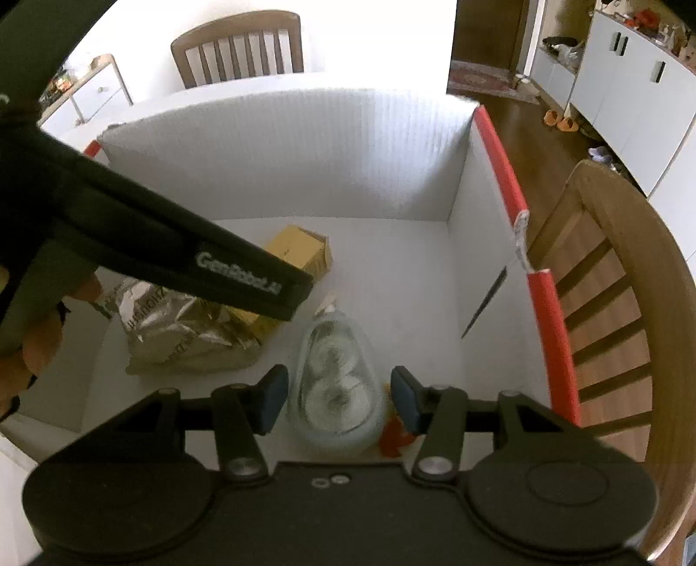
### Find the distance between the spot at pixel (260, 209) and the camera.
25.1 centimetres

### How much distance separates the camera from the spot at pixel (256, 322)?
18.2 centimetres

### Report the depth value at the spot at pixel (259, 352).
19.9 centimetres

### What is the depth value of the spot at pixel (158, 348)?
16.6 centimetres

